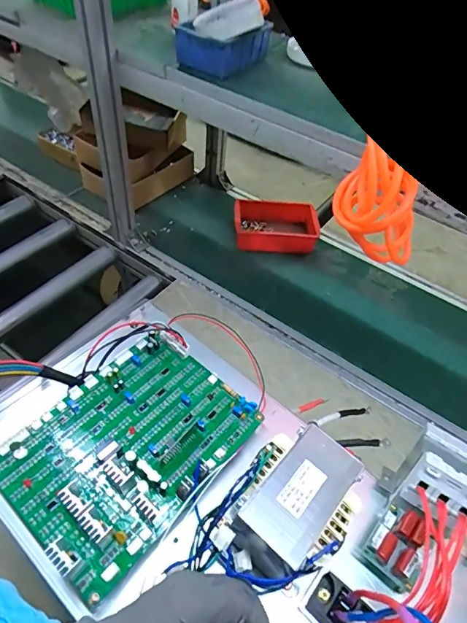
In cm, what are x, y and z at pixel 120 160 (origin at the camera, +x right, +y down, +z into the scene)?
(-22.6, -30.1, 81.9)

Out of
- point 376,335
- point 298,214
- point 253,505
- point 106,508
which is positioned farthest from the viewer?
point 298,214

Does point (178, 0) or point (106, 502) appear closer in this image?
point (106, 502)

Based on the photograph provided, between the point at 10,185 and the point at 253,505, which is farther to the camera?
the point at 10,185

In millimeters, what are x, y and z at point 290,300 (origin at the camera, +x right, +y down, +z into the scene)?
(123, -23, 883)

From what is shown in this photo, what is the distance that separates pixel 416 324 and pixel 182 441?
66.3cm

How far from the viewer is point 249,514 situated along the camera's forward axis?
0.30m

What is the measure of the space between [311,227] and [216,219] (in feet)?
0.77

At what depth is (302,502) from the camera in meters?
0.31

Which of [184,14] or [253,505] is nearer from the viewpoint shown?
[253,505]

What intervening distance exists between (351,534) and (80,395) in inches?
11.52

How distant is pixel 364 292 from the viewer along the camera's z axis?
90.7 centimetres

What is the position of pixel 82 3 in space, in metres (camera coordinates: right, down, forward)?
(-0.225, -0.457, 0.611)

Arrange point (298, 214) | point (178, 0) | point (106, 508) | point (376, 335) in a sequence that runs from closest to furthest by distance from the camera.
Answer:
point (106, 508) → point (178, 0) → point (376, 335) → point (298, 214)

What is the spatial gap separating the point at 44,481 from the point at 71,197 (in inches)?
33.11

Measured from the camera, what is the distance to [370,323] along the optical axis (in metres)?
0.87

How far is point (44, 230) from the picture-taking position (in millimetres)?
955

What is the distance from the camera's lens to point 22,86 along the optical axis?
1.04 m

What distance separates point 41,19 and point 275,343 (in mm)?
772

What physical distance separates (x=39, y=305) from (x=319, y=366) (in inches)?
22.83

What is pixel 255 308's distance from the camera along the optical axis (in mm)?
866

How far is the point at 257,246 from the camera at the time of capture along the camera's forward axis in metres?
0.92

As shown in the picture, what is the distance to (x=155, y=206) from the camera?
104.0 centimetres
